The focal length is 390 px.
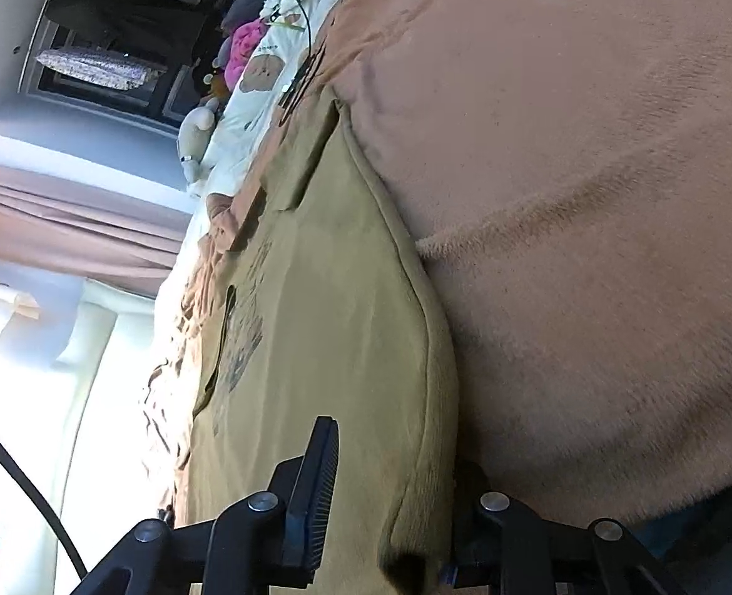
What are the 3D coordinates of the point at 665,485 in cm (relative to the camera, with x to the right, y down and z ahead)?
(7.5, 4.5, 7.1)

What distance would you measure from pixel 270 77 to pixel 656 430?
1.811 meters

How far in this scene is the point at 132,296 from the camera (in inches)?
75.75

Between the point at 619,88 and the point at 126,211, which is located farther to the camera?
the point at 126,211

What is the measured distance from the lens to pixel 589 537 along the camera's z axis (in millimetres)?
61

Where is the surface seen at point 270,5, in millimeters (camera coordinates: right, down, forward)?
(-419, -1284, 1371)

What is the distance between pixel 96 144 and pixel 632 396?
2374 mm

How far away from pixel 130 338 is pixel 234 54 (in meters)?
1.452

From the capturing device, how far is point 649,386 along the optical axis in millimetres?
82

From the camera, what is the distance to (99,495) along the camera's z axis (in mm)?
1110

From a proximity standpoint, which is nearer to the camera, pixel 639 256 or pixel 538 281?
pixel 639 256

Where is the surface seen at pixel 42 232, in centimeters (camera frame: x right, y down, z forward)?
(-167.4, -38.9, 156.0)

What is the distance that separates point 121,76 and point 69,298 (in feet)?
3.985

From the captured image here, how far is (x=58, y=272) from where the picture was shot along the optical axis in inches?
68.34

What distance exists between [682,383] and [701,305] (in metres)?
0.020

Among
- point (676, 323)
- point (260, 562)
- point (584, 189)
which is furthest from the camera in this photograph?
point (584, 189)

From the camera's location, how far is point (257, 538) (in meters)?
0.064

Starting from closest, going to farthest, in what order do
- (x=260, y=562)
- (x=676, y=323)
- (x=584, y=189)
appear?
(x=260, y=562), (x=676, y=323), (x=584, y=189)

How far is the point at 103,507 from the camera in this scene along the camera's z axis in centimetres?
107.7

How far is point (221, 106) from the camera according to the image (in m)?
1.658

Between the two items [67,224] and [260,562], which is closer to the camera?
[260,562]

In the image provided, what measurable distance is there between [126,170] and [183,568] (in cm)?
207.9

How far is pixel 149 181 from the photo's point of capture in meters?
1.690
